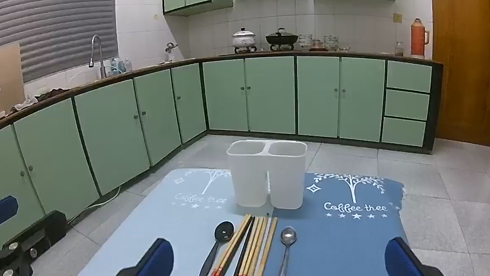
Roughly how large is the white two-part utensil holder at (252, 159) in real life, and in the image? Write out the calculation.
True size ≈ 14.2 cm
Edge pixels: (231, 171), (304, 175)
Size in pixels = √((304 − 231)² + (175 − 171)²) = 73 px
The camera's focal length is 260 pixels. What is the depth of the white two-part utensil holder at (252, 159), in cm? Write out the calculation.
Distance = focal length × true size / size in pixels = 260 × 14.2 / 73 = 50.6 cm
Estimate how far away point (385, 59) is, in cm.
170.7
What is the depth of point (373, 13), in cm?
198.0
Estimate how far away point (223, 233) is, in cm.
44.0
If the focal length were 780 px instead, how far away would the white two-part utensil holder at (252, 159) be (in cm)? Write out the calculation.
Distance = focal length × true size / size in pixels = 780 × 14.2 / 73 = 151.7 cm
